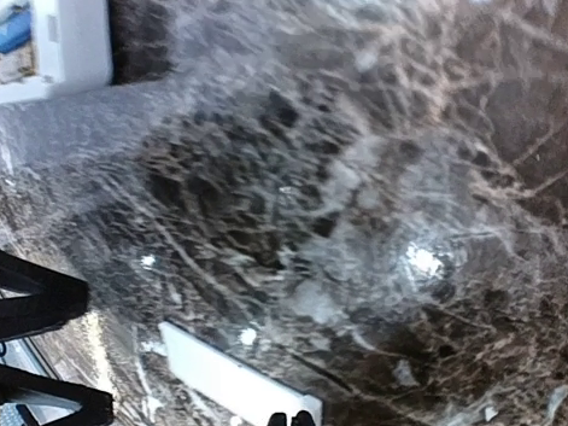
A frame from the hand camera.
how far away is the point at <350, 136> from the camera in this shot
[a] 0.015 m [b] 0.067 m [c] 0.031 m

b

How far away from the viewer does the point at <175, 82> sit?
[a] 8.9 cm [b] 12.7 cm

a

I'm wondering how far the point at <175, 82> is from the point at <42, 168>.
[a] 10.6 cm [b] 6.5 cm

a

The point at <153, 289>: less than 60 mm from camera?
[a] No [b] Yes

a

